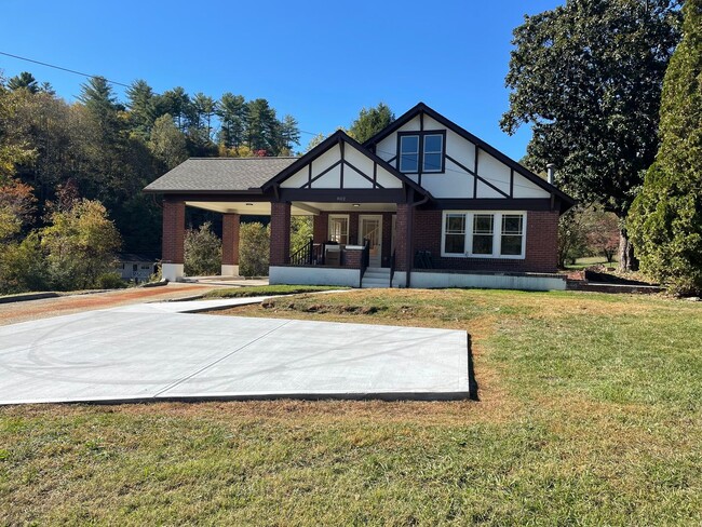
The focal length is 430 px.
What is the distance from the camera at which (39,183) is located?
148 ft

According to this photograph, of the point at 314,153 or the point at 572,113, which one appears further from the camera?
the point at 572,113

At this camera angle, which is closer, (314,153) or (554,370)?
(554,370)

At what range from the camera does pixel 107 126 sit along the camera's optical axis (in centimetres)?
4962

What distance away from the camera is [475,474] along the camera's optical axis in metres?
3.07

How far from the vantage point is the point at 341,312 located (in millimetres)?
10523

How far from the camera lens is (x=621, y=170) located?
65.4ft

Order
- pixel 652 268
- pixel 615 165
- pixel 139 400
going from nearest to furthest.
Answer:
pixel 139 400 → pixel 652 268 → pixel 615 165

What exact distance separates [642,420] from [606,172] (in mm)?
19529

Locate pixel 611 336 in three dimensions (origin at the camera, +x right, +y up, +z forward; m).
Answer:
(4.42, -1.24, 7.35)

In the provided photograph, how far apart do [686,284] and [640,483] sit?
11.9 meters

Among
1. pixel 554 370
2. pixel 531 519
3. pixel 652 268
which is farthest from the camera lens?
pixel 652 268

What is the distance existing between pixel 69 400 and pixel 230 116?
70.5 meters

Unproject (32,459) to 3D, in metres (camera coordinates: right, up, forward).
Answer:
(-2.44, -1.50, 3.32)

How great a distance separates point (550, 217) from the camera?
1572 cm

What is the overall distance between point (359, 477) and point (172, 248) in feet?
55.5

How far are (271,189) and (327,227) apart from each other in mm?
4178

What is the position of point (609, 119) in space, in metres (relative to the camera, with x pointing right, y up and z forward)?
(11.67, 6.51, 19.55)

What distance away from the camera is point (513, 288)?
14430mm

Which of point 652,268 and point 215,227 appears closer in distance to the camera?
point 652,268

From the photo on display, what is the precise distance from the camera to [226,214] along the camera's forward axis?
875 inches

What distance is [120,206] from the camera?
164 ft

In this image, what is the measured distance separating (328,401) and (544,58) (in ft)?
74.4
